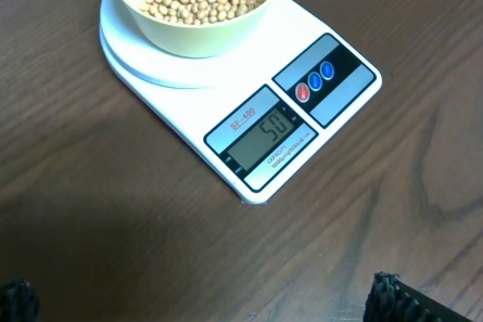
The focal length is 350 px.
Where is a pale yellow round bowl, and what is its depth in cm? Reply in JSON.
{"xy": [188, 40], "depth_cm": 22.4}
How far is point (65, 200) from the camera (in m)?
0.254
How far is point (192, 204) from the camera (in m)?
0.252
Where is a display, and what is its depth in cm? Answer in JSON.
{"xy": [268, 132], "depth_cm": 25.3}
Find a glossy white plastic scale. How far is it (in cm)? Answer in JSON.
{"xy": [193, 89], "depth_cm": 26.0}
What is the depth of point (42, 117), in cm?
28.0
